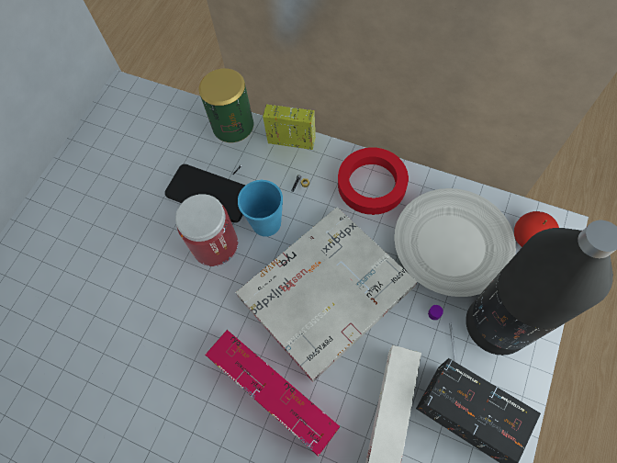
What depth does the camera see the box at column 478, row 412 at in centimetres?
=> 62.3 centimetres
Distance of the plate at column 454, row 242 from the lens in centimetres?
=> 78.5 centimetres
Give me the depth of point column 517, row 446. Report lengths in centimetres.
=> 60.6 centimetres
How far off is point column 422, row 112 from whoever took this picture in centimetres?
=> 128.7 centimetres
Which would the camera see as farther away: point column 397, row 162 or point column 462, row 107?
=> point column 462, row 107
